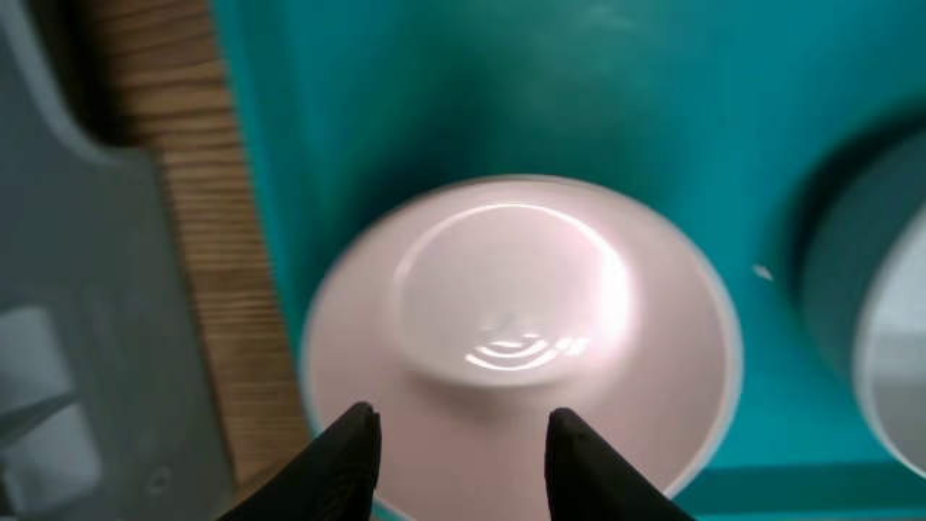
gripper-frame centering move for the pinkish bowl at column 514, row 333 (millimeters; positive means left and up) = (-19, -27)
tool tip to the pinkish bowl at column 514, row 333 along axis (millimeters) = 73
